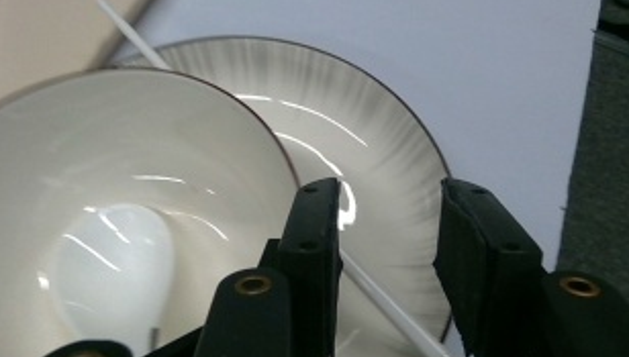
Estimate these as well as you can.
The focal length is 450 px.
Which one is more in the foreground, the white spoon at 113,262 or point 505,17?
white spoon at 113,262
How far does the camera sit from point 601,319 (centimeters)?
6
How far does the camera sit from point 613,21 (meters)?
1.07
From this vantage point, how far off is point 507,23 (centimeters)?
26
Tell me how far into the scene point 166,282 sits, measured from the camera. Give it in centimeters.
18
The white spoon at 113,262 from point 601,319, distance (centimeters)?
17
